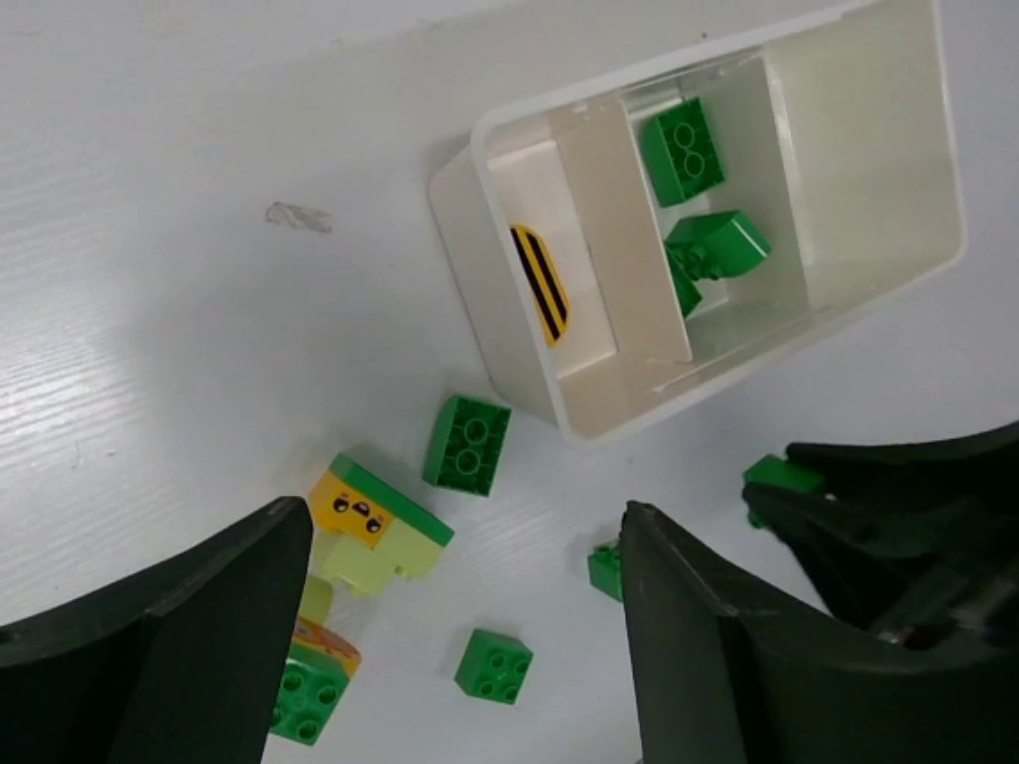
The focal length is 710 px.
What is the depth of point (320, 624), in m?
0.352
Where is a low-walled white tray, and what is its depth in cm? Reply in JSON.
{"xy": [698, 382], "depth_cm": 32.6}
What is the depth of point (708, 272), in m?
0.392
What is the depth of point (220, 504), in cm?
33.4
